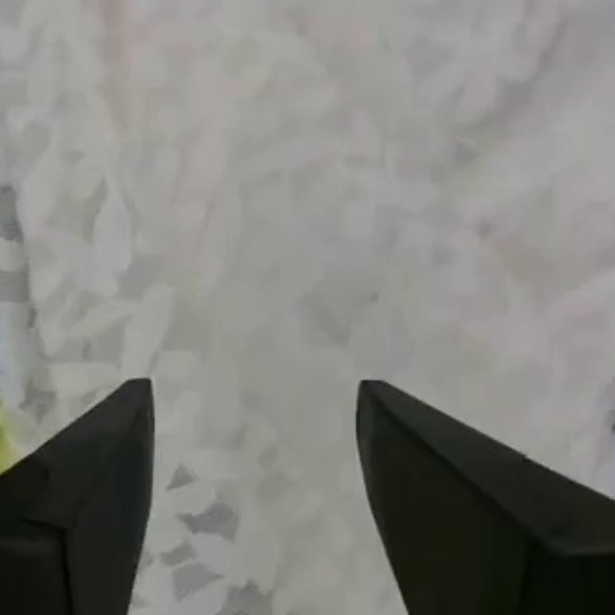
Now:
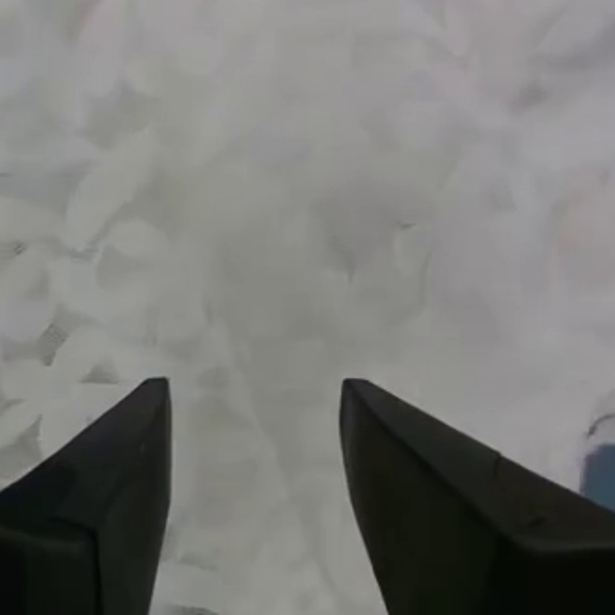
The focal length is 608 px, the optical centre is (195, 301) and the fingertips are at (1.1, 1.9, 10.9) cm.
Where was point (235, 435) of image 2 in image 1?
[294, 494]
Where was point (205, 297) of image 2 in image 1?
[240, 393]
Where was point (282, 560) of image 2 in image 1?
[367, 601]
